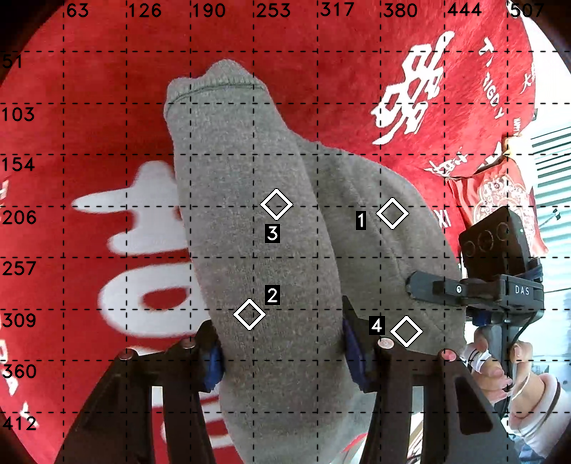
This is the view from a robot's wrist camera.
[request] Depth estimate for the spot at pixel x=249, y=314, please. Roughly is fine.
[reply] It's roughly 8 cm from the lens.
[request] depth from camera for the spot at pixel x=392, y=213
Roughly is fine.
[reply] 14 cm.
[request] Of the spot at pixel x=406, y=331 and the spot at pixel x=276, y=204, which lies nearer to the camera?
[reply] The spot at pixel x=276, y=204 sits closer.
